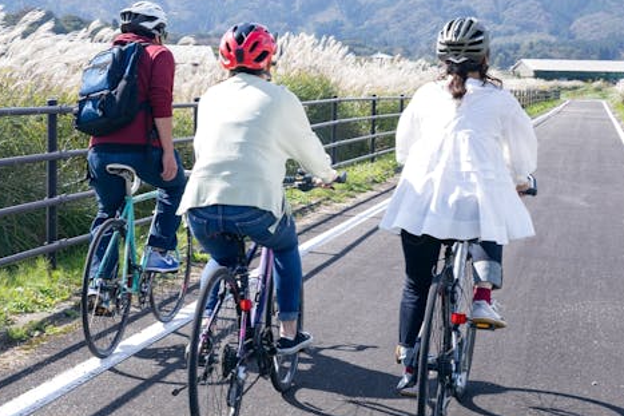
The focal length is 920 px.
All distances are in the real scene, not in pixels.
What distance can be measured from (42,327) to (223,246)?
2173 millimetres

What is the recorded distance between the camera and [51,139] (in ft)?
22.8

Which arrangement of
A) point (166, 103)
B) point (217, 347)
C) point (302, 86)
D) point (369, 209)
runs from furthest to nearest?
point (302, 86) > point (369, 209) > point (166, 103) > point (217, 347)

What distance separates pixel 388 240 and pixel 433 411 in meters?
5.72

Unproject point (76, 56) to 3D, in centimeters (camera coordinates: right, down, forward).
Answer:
(-250, -161, 971)

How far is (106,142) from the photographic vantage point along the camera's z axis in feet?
18.0

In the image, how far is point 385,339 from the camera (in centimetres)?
599

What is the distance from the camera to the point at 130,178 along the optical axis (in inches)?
221

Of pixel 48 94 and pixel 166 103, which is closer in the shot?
pixel 166 103

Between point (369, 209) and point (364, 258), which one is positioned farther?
point (369, 209)

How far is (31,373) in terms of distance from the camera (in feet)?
16.5

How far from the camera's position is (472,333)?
5087mm

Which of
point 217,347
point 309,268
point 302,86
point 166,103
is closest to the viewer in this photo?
point 217,347

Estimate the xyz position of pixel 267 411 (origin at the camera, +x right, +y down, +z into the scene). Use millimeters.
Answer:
(-223, 1028, 4630)

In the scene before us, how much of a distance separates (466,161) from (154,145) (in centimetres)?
210

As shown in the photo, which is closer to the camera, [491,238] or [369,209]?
[491,238]

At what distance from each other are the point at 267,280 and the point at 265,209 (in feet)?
1.60

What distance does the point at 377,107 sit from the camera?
790 inches

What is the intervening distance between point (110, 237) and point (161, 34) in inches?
49.9

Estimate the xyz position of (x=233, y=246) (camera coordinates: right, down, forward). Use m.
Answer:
(-0.37, 0.18, 4.29)

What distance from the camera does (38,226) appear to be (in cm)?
802

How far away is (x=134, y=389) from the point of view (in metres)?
4.84

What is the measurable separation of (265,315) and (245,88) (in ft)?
3.69
